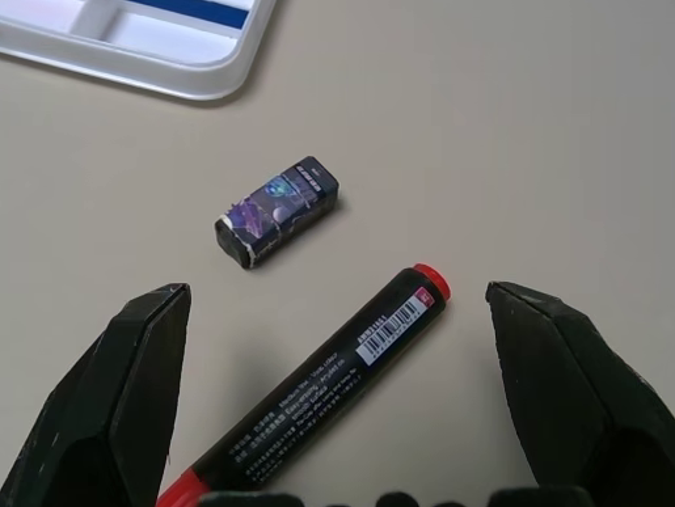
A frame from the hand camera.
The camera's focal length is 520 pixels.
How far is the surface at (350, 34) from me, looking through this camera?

Approx. 22.2cm.

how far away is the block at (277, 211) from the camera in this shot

Approx. 17.3cm.

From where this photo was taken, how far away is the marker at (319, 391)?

Approx. 15.1cm.

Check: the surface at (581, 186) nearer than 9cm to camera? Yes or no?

No.

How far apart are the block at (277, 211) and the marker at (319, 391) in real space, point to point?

Approx. 6.0cm.

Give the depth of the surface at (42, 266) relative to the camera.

Approx. 15.9cm.

